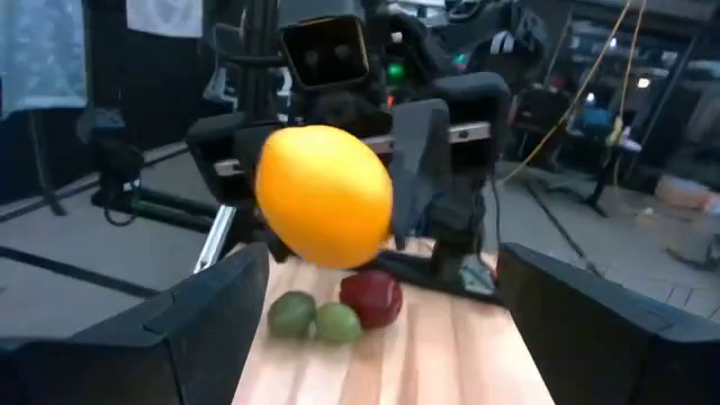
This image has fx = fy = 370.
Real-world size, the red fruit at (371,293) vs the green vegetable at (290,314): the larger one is the red fruit.
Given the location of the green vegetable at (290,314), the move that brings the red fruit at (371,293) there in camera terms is 9.9 centimetres left, 1.6 centimetres down and 3.9 centimetres back.
